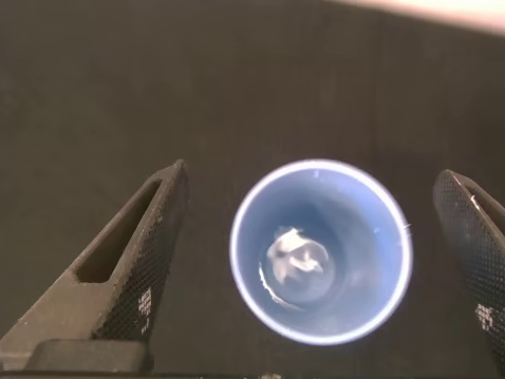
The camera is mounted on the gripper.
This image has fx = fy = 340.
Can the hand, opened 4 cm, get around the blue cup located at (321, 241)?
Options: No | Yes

No

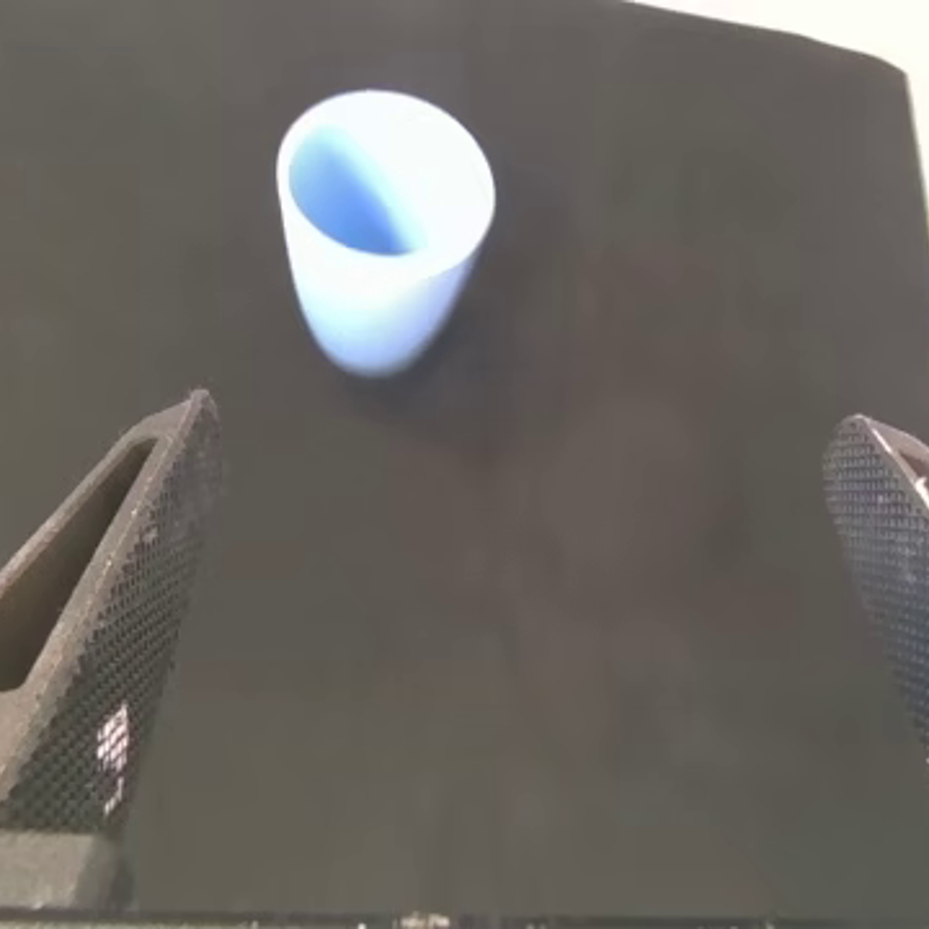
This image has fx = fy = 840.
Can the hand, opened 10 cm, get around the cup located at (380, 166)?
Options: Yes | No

Yes

